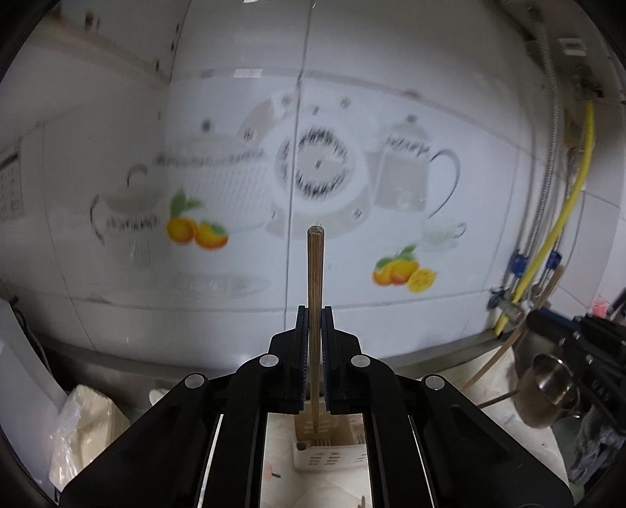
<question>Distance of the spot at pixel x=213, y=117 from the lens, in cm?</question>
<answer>17.7</answer>
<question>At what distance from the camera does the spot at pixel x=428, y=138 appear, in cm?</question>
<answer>22.1</answer>
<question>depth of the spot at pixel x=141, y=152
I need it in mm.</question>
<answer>172</answer>
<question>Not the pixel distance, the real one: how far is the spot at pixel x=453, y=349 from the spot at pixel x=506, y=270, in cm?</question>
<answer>17.7</answer>
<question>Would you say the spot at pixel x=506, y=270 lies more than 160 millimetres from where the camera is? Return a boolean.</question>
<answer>true</answer>
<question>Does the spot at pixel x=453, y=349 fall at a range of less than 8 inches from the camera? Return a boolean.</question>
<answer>false</answer>
